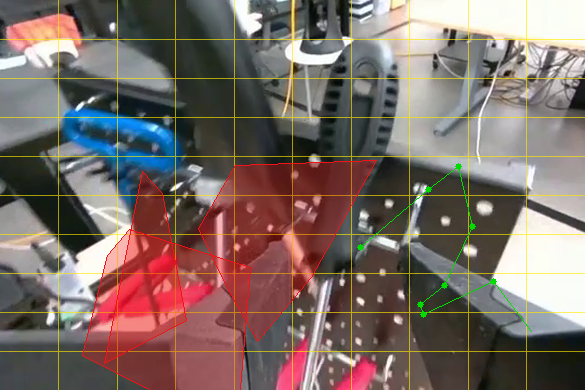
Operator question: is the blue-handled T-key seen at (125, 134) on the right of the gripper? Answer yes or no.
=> No
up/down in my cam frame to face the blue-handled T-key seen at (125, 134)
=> Looks like up.
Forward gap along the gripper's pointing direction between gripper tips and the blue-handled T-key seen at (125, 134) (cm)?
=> Roughly 11.1 cm ahead of the tips.
